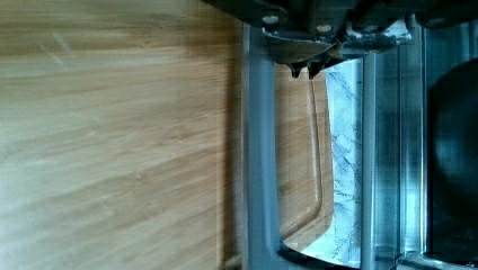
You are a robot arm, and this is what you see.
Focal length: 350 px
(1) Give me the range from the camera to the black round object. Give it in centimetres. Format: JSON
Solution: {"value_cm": 30.5}
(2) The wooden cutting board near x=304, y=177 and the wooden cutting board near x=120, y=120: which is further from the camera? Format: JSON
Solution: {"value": "wooden cutting board near x=304, y=177"}
